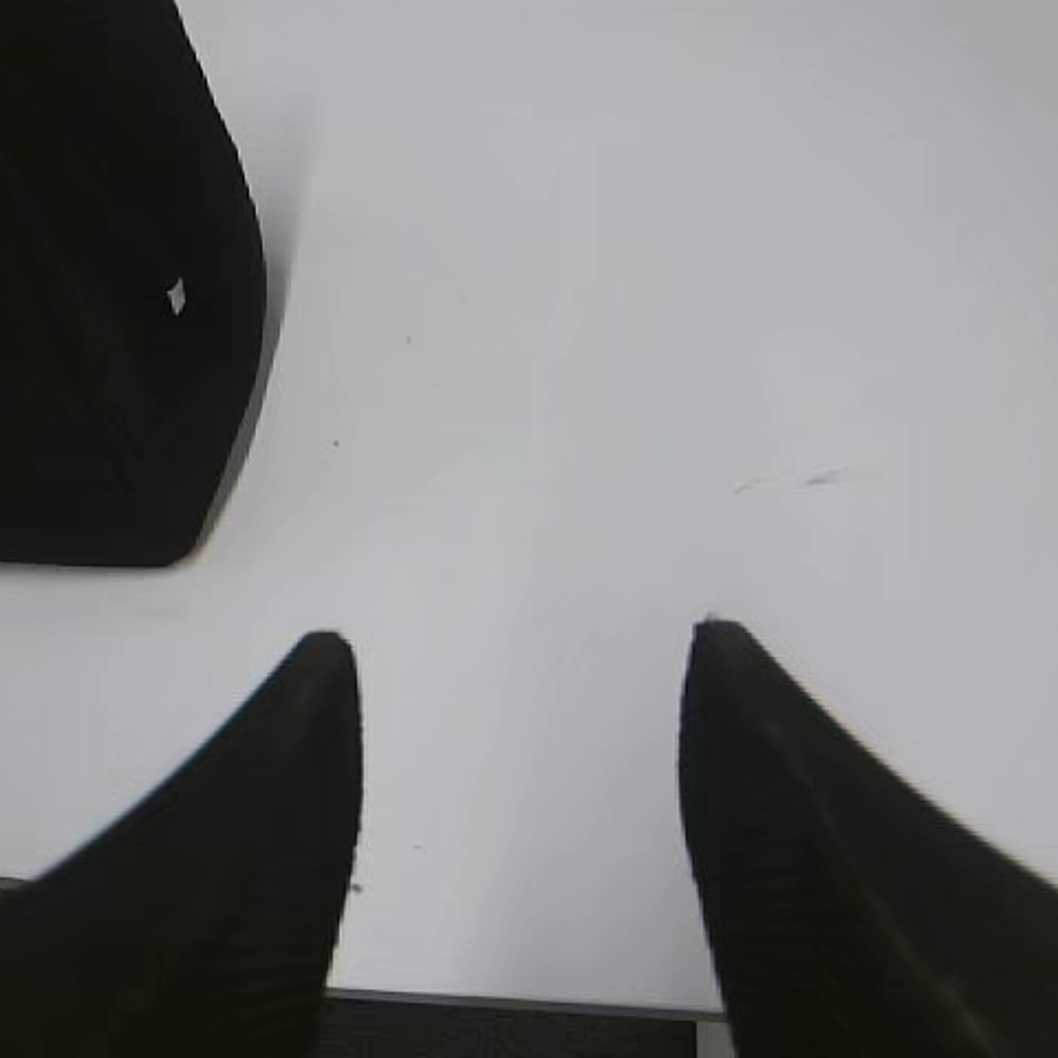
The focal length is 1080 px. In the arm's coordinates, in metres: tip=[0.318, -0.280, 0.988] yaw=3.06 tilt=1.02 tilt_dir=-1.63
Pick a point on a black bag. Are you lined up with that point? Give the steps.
Black bag: pixel (38, 287)
Spot straight below the gripper: (532, 1016)
Error right in the picture: about -0.132 m
Error up in the picture: about 0.167 m
Picture right, in the arm's axes = (cos(yaw), sin(yaw)) = (cos(3.06), sin(3.06)) = (-0.997, 0.082)
Picture up, in the arm's axes = (-sin(yaw), cos(yaw)) = (-0.082, -0.997)
Move = error right * picture right + error up * picture up = -0.132 * (-0.997, 0.082) + 0.167 * (-0.082, -0.997) = (0.118, -0.177) m
Target = tip + move = (0.318, -0.280) + (0.118, -0.177) = (0.436, -0.457) m
Length of the move = sqrt(0.118^2 + (-0.177)^2) = 0.213 m
Lined up (within 0.02 m)? 0.213 >= 0.02, so no
